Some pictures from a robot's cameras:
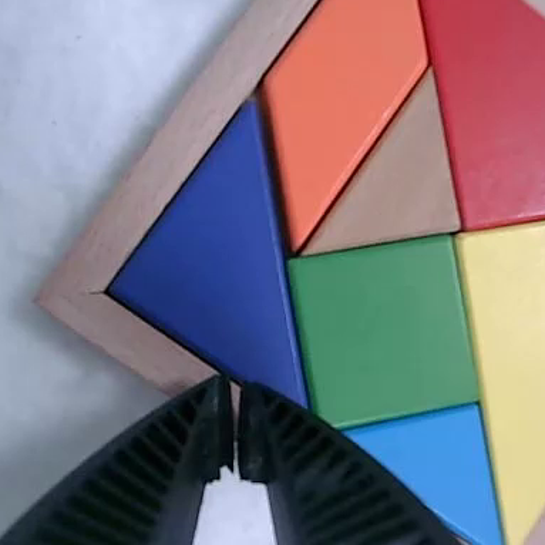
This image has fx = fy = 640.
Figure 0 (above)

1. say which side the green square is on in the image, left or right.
Right.
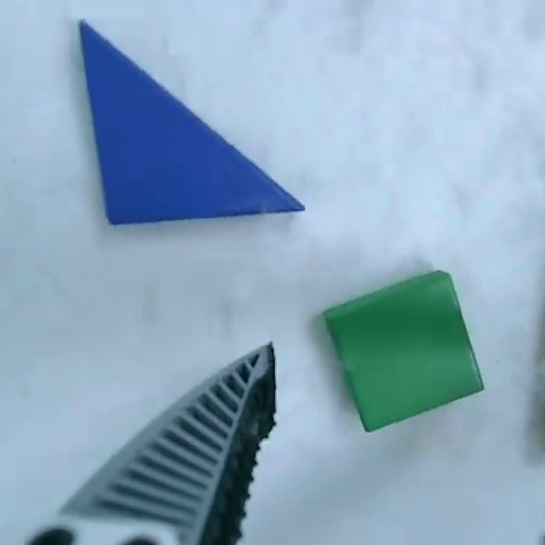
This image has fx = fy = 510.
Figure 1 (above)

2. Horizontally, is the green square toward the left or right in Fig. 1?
Right.
